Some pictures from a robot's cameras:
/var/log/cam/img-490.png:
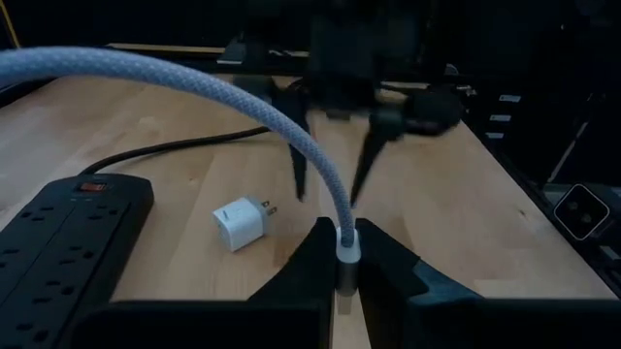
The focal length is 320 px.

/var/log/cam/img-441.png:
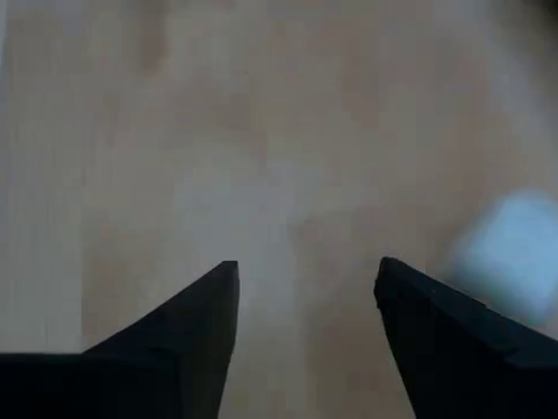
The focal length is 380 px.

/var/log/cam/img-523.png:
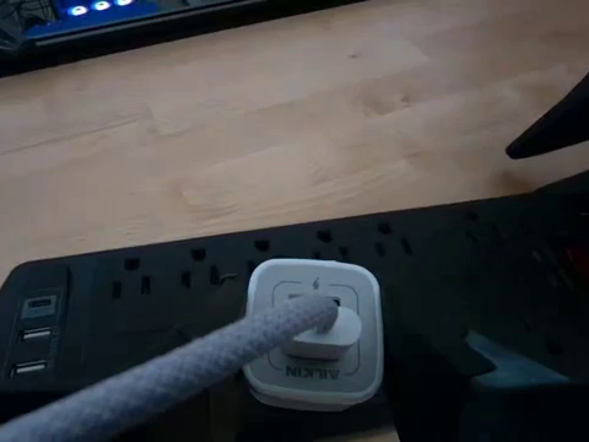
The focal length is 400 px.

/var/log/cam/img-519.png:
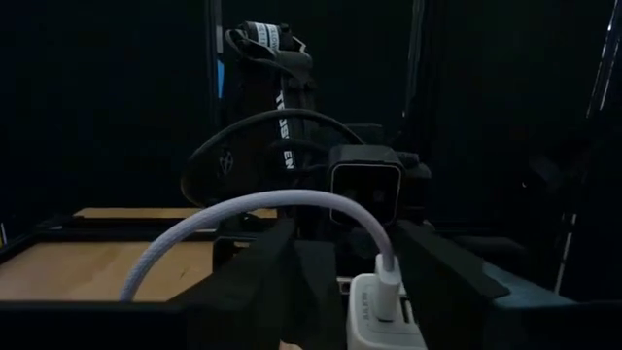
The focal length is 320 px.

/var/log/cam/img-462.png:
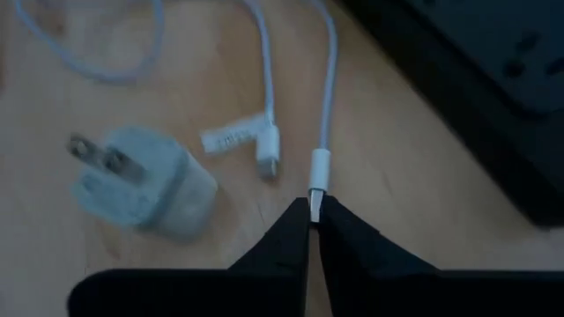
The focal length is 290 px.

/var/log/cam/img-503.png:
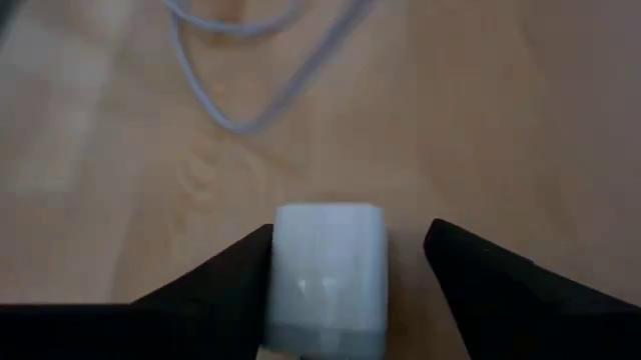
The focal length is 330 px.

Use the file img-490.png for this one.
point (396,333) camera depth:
6.1 cm
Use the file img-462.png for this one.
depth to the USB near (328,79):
14.6 cm
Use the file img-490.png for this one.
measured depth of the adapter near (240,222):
26.4 cm
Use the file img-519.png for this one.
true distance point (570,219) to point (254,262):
202.6 cm
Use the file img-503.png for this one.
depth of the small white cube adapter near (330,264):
8.8 cm
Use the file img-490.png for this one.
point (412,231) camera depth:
31.2 cm
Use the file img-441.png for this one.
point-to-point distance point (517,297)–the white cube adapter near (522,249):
1.6 cm
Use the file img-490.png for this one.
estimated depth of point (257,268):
26.5 cm
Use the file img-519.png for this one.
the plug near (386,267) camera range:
10.7 cm
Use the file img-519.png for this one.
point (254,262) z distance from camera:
7.3 cm
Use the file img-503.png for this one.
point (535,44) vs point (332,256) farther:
point (535,44)
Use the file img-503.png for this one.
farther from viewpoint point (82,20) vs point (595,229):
point (82,20)
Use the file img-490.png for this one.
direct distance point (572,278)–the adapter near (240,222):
29.7 cm
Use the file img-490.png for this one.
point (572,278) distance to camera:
27.6 cm
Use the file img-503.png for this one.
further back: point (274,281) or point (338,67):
point (338,67)
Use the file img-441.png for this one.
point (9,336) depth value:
14.2 cm
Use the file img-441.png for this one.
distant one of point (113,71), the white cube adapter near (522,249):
point (113,71)
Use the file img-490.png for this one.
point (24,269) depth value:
21.3 cm
